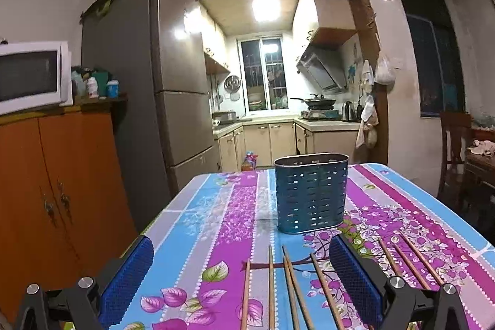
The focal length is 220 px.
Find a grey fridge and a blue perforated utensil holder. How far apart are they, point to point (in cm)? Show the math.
Grey fridge: pixel (155, 83), depth ≈ 88.7 cm
Blue perforated utensil holder: pixel (310, 193), depth ≈ 39.2 cm
Offset in the image plane ≈ 67.9 cm
Depth offset = 88.7 − 39.2 = 49.5 cm
Total distance = √(offset in the image plane² + depth offset²) = √(67.9² + 49.5²) = 84.0 cm
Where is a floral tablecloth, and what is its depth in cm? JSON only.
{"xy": [212, 214], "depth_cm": 54.2}
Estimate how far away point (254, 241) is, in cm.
41.4
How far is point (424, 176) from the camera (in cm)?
140.4
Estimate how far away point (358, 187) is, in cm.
58.7
